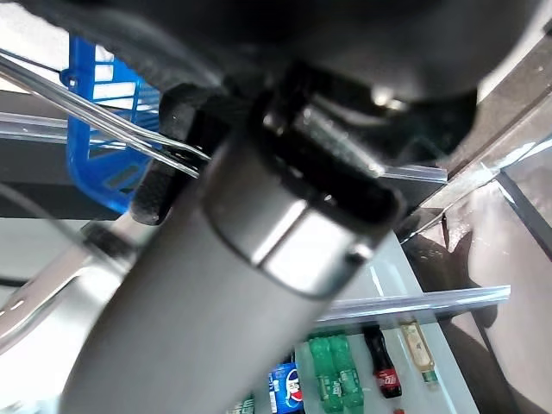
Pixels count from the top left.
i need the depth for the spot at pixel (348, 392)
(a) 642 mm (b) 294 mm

(a)

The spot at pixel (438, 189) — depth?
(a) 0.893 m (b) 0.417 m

(a)

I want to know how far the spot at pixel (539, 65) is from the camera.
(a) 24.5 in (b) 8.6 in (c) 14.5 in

(a)

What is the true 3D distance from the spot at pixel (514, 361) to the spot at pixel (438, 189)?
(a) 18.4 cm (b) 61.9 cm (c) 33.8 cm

(b)

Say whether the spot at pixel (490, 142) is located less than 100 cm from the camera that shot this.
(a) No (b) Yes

(b)

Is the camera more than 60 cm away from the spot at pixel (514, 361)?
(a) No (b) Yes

(b)

